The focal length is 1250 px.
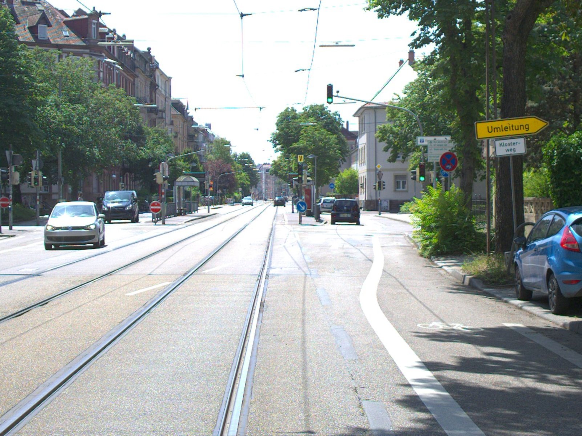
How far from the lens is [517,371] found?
11.2m

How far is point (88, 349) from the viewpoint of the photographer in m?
12.1

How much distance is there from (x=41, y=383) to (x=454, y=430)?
3467 millimetres

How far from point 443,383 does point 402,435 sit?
2353mm

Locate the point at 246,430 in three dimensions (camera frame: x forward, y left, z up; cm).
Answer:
(796, 28, -135)

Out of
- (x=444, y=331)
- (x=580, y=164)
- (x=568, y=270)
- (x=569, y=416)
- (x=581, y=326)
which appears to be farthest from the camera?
(x=580, y=164)

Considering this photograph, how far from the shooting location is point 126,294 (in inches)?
735

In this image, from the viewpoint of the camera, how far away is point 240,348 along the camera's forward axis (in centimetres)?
1212

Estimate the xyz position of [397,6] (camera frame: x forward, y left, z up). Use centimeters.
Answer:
(3461, -296, 584)

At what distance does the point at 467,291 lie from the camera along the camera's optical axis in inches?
831

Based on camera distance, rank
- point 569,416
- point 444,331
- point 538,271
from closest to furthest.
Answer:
point 569,416 < point 444,331 < point 538,271

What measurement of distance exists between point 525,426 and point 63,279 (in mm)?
14909

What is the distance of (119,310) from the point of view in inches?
635

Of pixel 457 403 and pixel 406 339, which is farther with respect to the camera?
pixel 406 339

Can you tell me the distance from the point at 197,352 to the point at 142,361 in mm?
912

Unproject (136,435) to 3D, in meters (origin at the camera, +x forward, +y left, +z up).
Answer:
(7.77, 0.97, -1.35)

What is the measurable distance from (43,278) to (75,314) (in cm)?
721

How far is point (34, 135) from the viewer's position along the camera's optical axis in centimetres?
7782

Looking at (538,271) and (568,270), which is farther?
(538,271)

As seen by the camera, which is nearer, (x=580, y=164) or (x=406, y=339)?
(x=406, y=339)

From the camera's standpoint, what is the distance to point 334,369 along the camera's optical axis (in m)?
10.9

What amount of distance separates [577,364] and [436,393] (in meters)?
2.71

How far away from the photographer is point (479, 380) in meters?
10.5
